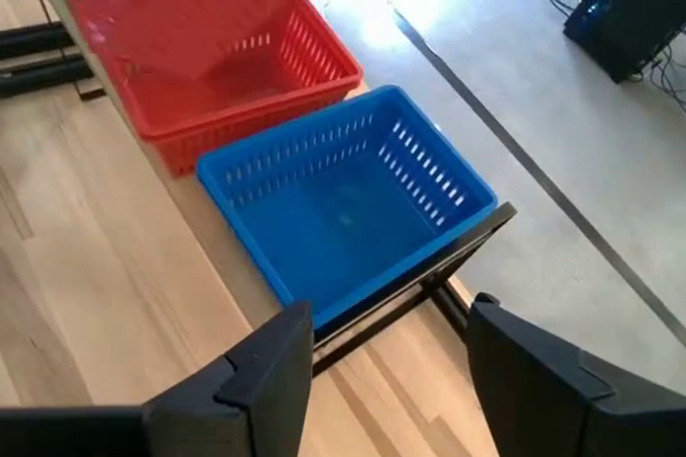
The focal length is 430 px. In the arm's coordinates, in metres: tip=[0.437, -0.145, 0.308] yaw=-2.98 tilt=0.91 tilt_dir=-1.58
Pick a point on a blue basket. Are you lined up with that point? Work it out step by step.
Blue basket: at (385, 211)
Going straight down, the gripper lands at: (288, 444)
Gap right in the image ≈ 0.048 m
Gap up in the image ≈ 0.151 m
Image right, in the arm's axes = (cos(yaw), sin(yaw)) = (cos(-2.98), sin(-2.98)) = (-0.987, -0.161)
Image up, in the arm's axes = (-sin(yaw), cos(yaw)) = (0.161, -0.987)
Move = gap right * image right + gap up * image up = 0.048 * (-0.987, -0.161) + 0.151 * (0.161, -0.987) = (-0.023, -0.157) m
New position = tip + move = (0.437, -0.145) + (-0.023, -0.157) = (0.414, -0.302) m
Distance to move = sqrt((-0.023)^2 + (-0.157)^2) = 0.159 m
Lined up (within 0.02 m)? 0.159 >= 0.02, so no
